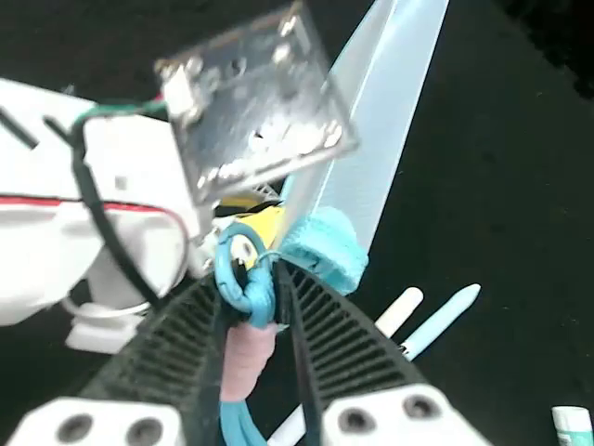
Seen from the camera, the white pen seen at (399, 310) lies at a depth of 0.269 meters.
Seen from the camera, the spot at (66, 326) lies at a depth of 0.225 meters.
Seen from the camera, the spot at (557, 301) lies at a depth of 0.304 meters.
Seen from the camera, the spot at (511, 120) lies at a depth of 0.353 meters.
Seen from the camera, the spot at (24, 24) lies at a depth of 0.276 meters.
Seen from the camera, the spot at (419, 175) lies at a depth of 0.311 meters.
